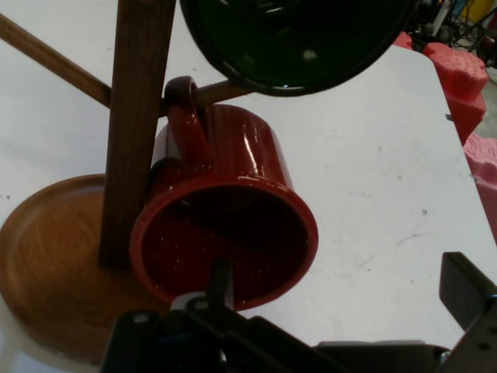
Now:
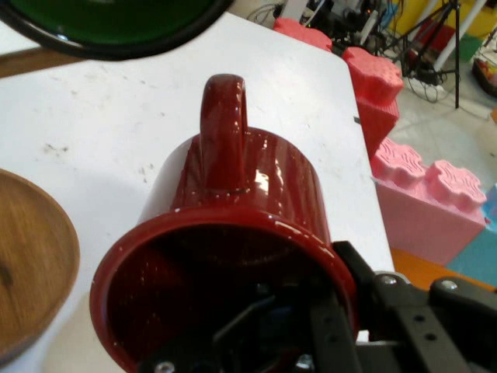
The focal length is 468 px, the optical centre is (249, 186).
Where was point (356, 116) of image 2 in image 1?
[448, 113]
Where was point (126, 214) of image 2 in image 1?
hidden
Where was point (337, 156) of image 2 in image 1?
[434, 155]
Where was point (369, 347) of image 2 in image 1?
on the gripper
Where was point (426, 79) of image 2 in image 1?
out of view
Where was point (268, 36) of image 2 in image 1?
hidden
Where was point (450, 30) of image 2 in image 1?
out of view
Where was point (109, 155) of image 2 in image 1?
hidden
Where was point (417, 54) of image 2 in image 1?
[493, 41]
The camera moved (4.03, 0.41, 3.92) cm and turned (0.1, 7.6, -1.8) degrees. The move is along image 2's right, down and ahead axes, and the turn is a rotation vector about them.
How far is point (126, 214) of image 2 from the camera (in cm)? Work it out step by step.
Match in image 1: hidden, so can't triangulate
Depth by eye ≈ 35.8 cm
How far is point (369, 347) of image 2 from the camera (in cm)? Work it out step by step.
Match in image 1: it moves with the camera, so can't triangulate
Depth by eye ≈ 10.8 cm
